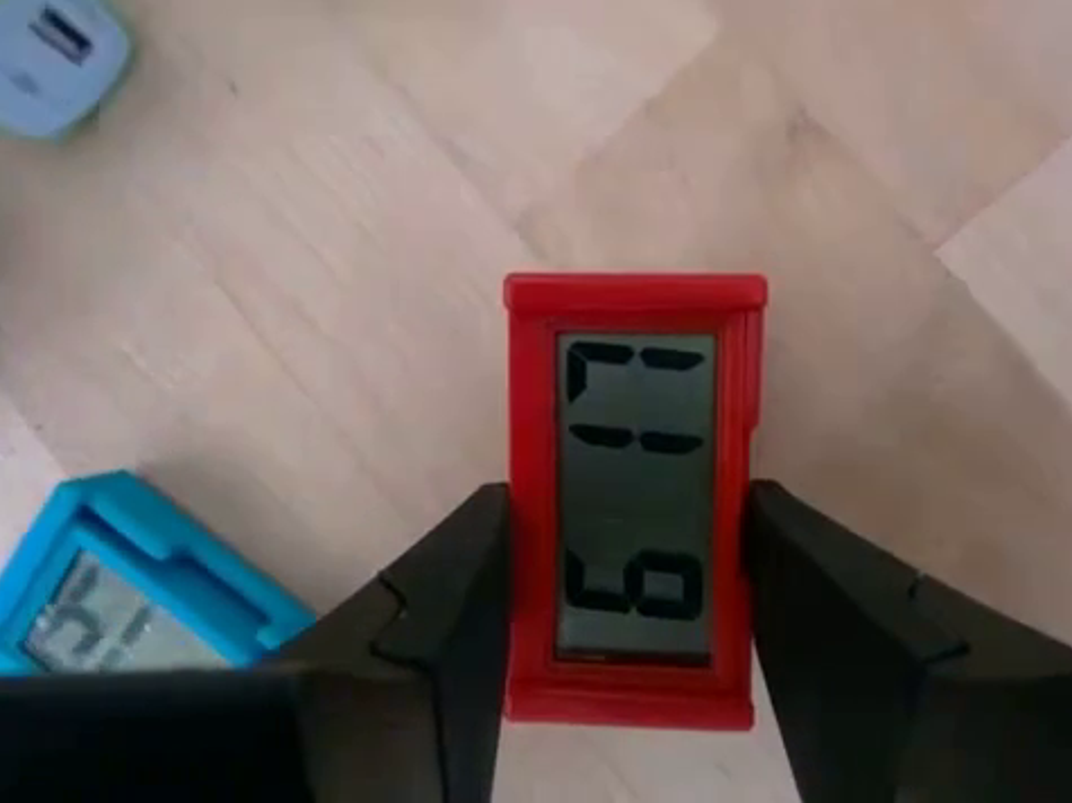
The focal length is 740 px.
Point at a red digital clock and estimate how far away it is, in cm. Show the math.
Pixel: (630, 343)
Endpoints: (636, 276), (636, 725)
Size in pixels = 725 - 276 = 449 px
Actual size ~ 5.9 cm
Distance from the camera = focal length * actual size / size in pixels = 740 * 5.9 / 449 = 9.7 cm
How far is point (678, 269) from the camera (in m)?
0.12
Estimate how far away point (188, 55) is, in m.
0.13
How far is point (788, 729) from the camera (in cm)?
8.7
